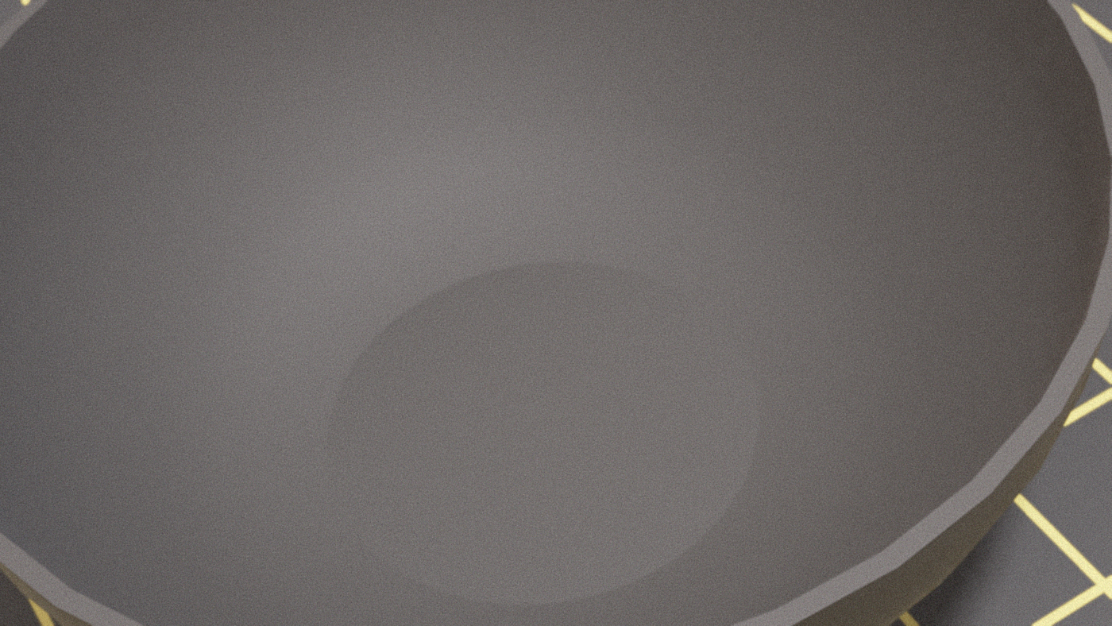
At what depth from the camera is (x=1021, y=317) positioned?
1.057 ft

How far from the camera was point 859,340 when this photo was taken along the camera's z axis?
0.354 meters

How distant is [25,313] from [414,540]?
74 mm

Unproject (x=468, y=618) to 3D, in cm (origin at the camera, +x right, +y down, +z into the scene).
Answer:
(-1.4, 4.9, 33.1)

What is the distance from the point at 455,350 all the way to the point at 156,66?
0.241ft

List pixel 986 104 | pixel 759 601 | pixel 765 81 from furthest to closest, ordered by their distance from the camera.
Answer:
pixel 765 81
pixel 986 104
pixel 759 601

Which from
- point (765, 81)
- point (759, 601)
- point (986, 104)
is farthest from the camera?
point (765, 81)

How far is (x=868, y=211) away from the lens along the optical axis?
1.189 ft

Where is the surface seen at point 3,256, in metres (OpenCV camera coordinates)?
(-0.091, -0.009, 0.341)

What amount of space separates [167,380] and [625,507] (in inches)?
3.25

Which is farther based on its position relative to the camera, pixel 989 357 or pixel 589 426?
pixel 589 426

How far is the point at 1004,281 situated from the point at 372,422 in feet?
0.363

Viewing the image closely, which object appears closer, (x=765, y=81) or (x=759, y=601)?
(x=759, y=601)

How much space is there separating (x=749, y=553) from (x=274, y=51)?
130 millimetres

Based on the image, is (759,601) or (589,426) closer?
(759,601)

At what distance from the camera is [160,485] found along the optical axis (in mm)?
342

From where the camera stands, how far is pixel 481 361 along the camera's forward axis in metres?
0.368

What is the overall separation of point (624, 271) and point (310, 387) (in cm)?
6.1

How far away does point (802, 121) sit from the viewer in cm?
37.3

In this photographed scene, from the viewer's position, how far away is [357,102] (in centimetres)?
38.8

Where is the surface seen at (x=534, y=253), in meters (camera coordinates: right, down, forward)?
(-0.004, -0.011, 0.384)

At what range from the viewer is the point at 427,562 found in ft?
1.117

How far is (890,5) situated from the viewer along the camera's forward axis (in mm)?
358
